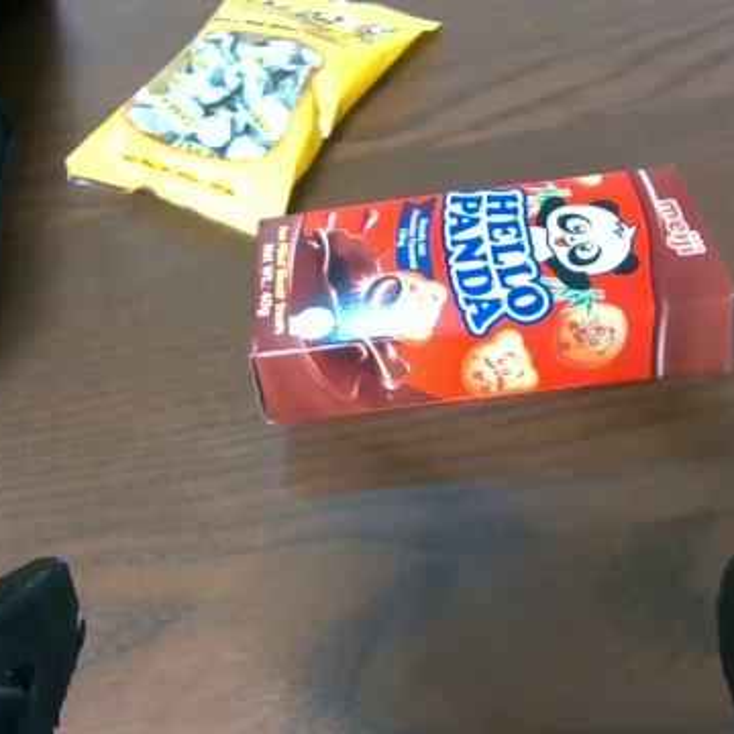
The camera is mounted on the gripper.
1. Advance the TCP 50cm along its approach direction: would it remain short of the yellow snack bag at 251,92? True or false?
false
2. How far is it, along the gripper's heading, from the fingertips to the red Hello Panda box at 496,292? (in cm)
about 11.2cm
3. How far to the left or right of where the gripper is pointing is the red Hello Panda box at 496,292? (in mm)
right by 31mm
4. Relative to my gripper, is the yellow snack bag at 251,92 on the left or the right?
left
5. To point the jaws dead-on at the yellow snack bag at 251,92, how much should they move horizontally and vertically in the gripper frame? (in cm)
left by 6.2cm, up by 5.9cm
